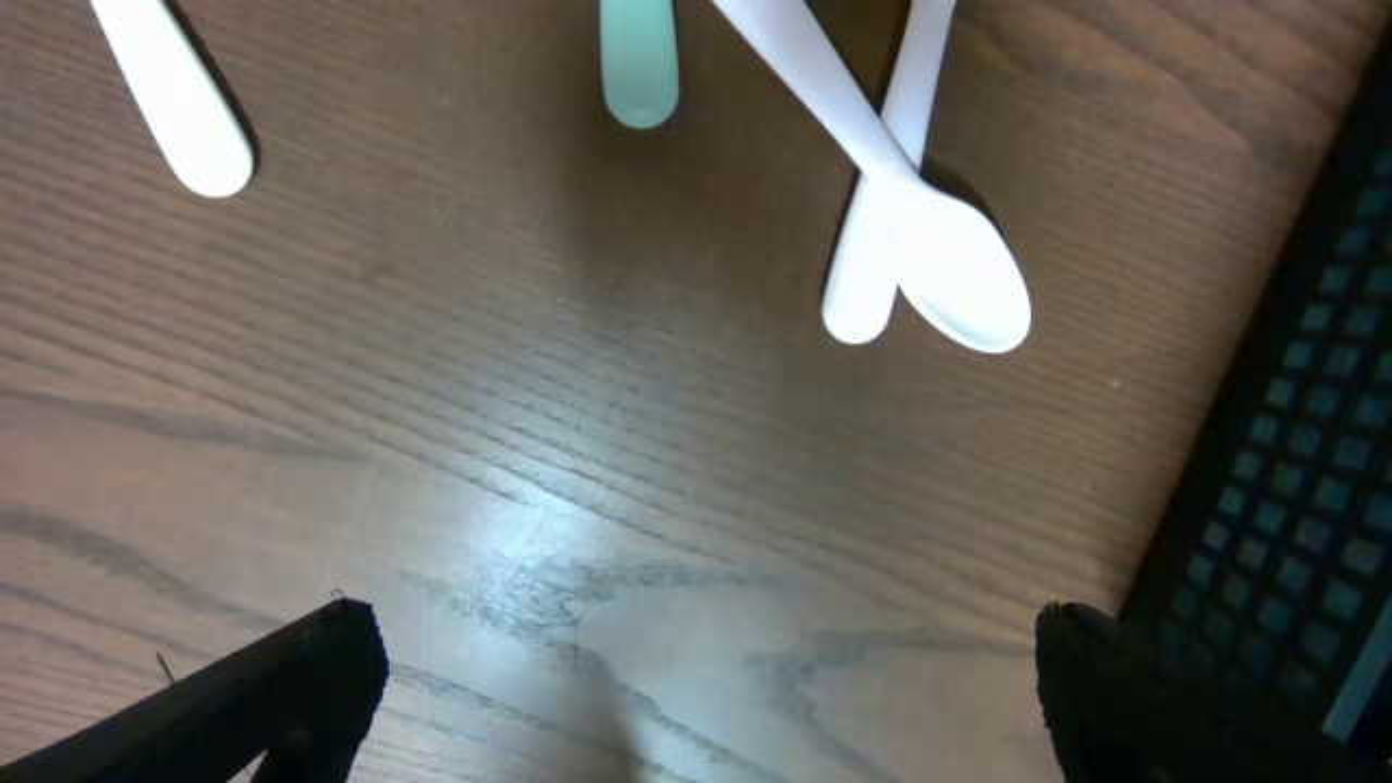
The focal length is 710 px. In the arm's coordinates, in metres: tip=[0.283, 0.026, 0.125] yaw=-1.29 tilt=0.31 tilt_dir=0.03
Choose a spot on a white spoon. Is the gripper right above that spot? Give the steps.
White spoon: at (960, 279)
Spot straight below the gripper: (663, 430)
Offset right in the image ≈ 0.090 m
Offset up in the image ≈ 0.050 m
Image right, in the arm's axes = (cos(yaw), sin(yaw)) = (cos(-1.29), sin(-1.29)) = (0.277, -0.961)
Image up, in the arm's axes = (-sin(yaw), cos(yaw)) = (0.961, 0.277)
Move = offset right × image right + offset up × image up = 0.090 × (0.277, -0.961) + 0.050 × (0.961, 0.277) = (0.073, -0.073) m
Target = tip + move = (0.283, 0.026) + (0.073, -0.073) = (0.356, -0.047) m
Length of the move = √(0.073² + (-0.073)²) = 0.103 m
Lined up (within 0.02 m)? 0.103 ≥ 0.02, so no
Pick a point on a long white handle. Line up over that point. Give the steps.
Long white handle: at (190, 120)
Spot straight below the gripper: (663, 430)
Offset right in the image ≈ -0.137 m
Offset up in the image ≈ 0.093 m
Image right, in the arm's axes = (cos(yaw), sin(yaw)) = (cos(-1.29), sin(-1.29)) = (0.277, -0.961)
Image up, in the arm's axes = (-sin(yaw), cos(yaw)) = (0.961, 0.277)
Move = offset right × image right + offset up × image up = -0.137 × (0.277, -0.961) + 0.093 × (0.961, 0.277) = (0.051, 0.157) m
Target = tip + move = (0.283, 0.026) + (0.051, 0.157) = (0.334, 0.183) m
Length of the move = √(0.051² + 0.157²) = 0.165 m
Lined up to begin with (within 0.02 m)? 0.165 ≥ 0.02, so no
